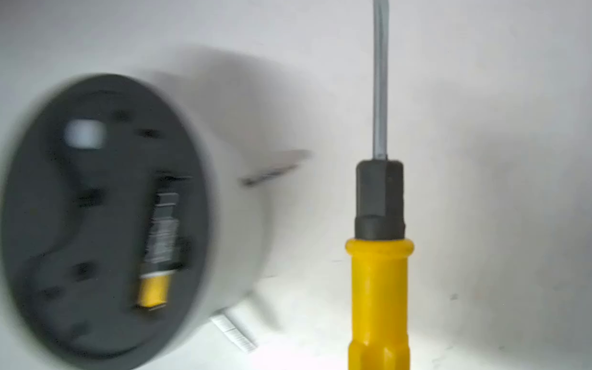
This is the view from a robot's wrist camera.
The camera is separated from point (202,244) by 12.5 cm.
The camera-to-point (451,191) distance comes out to 13.5 cm.
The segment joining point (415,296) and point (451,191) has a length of 4.7 cm.
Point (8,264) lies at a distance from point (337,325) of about 14.3 cm.
